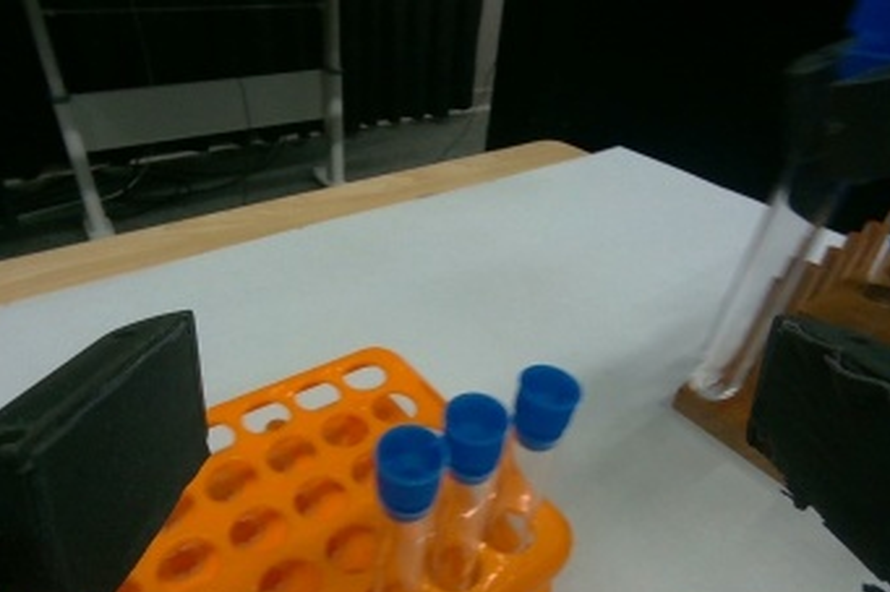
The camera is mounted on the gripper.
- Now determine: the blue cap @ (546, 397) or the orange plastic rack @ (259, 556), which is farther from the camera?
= orange plastic rack
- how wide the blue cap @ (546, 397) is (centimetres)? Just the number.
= 1.3
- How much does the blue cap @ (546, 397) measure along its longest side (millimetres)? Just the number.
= 21
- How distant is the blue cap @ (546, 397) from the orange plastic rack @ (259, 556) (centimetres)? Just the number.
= 10.4
